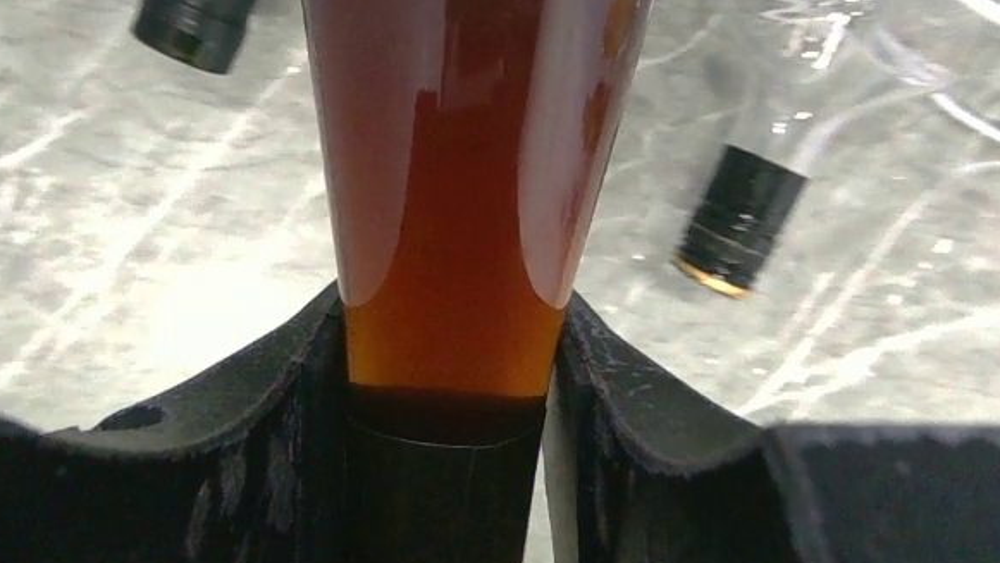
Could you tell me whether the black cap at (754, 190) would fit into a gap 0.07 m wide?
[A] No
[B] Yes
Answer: [B] Yes
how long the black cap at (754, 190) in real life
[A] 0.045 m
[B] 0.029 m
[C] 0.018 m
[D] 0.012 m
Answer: [A] 0.045 m
